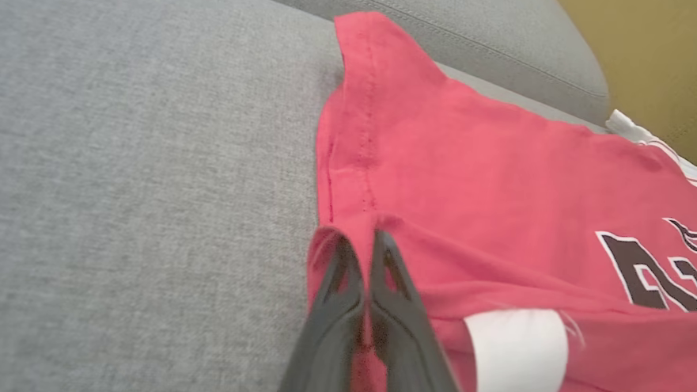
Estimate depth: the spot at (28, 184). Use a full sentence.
Relative to the camera, the spot at (28, 184) sits at a depth of 0.108 m.
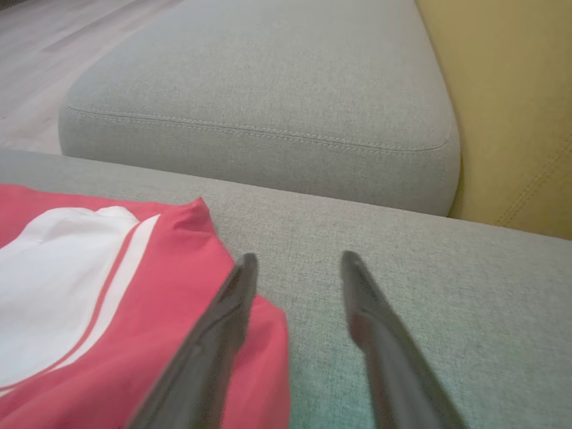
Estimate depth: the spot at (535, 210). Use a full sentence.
Relative to the camera, the spot at (535, 210) sits at a depth of 0.295 m.
